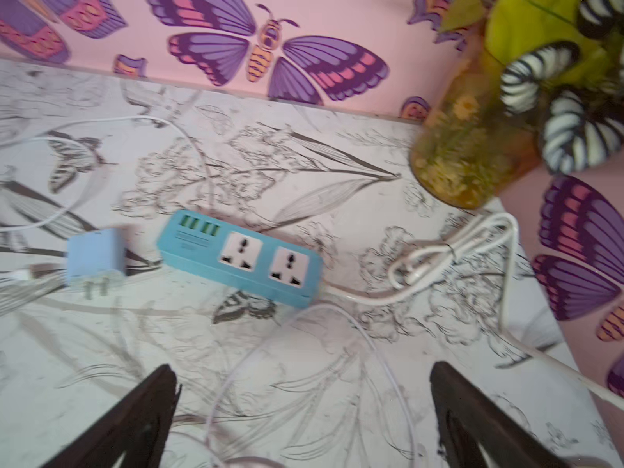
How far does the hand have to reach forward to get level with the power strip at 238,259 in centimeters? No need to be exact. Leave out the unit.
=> 15
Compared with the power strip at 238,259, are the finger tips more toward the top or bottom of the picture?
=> bottom
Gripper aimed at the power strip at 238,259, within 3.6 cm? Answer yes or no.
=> no
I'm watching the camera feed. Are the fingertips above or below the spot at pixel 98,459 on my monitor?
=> above
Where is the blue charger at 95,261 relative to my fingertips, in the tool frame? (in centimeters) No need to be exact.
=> 19 left, 4 down, 13 forward
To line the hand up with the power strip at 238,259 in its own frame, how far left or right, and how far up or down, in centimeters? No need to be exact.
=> 6 left, 5 down
